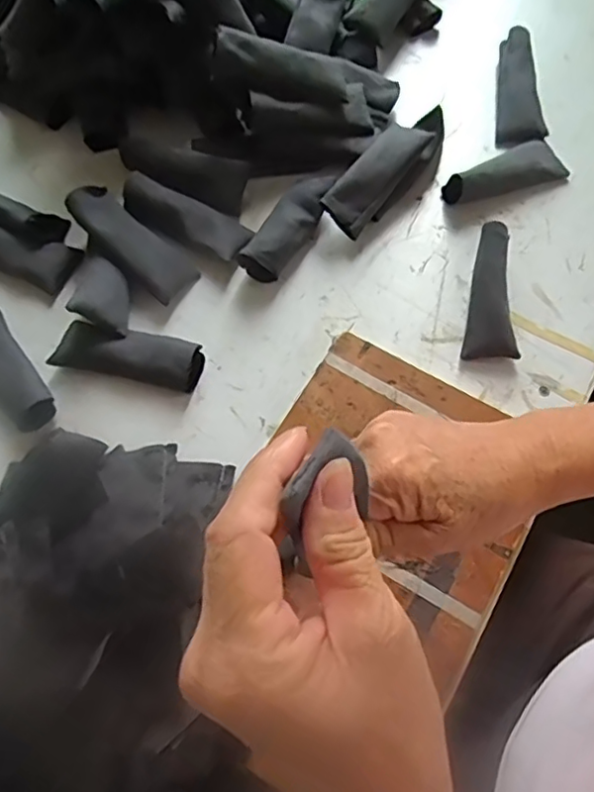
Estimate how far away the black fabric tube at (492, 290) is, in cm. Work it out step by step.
Edges: (485, 222), (490, 358)
Physical size ≈ 10.3 cm
Apparent size = √((490 - 485)² + (358 - 222)²) = 136 px
Focal length ≈ 600 px
Depth = focal length × physical size / apparent size = 600 × 10.3 / 136 = 45.4 cm
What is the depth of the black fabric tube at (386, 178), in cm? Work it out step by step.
Edges: (440, 110), (335, 224)
Physical size ≈ 12.6 cm
Apparent size = √((440 - 335)² + (224 - 110)²) = 155 px
Depth = focal length × physical size / apparent size = 600 × 12.6 / 155 = 48.8 cm
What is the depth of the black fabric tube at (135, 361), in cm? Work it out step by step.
Edges: (61, 340), (203, 370)
Physical size ≈ 10.5 cm
Apparent size = √((203 - 61)² + (370 - 340)²) = 145 px
Depth = focal length × physical size / apparent size = 600 × 10.5 / 145 = 43.4 cm
